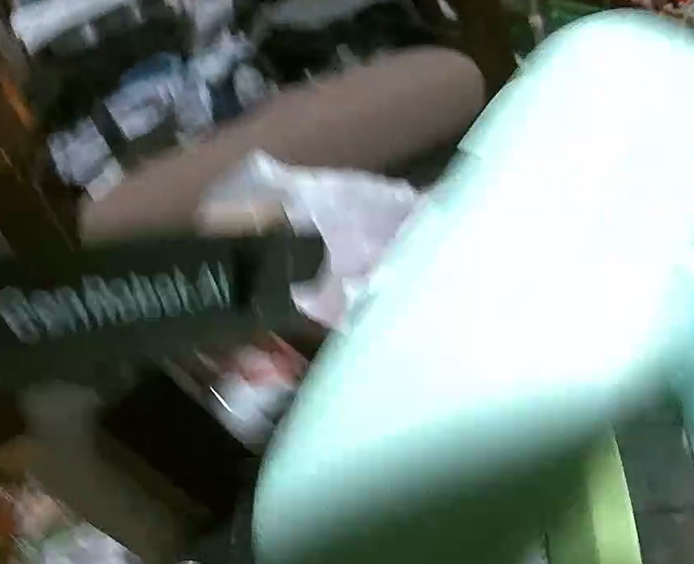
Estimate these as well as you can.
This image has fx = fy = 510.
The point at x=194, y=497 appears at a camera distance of 0.139 m.
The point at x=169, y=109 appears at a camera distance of 0.696 m.
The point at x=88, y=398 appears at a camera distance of 0.152 m.
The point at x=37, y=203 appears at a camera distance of 0.584 m.
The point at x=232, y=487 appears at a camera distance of 0.140 m.
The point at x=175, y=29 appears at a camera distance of 0.715 m.
